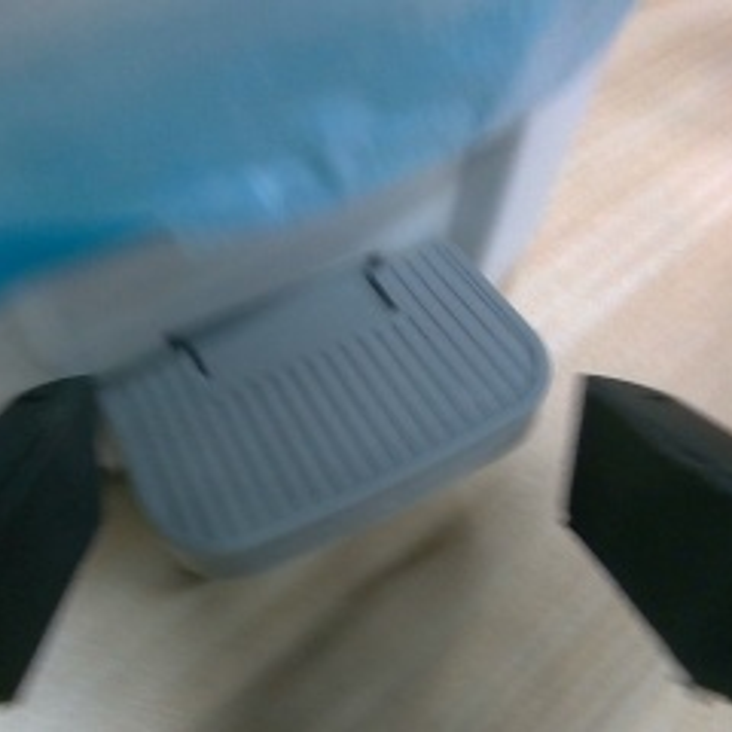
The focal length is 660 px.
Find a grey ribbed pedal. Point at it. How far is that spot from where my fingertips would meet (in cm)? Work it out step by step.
Where the fingertips would meet: pixel (337, 410), depth ~ 11.4 cm
Grey ribbed pedal: pixel (327, 404), depth ~ 10.9 cm
Ahead = object depth - fingertip depth = 10.9 - 11.4 = -0.5 cm
Right of the fingertips ~ -0.2 cm
Down from the fingertips ~ -0.1 cm
Distance = sqrt(ahead**2 + right**2 + down**2) = sqrt((-0.5)**2 + (-0.2)**2 + (-0.1)**2) = 0.5 cm
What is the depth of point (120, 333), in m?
0.097
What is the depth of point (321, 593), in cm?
11.9
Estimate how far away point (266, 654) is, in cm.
11.3
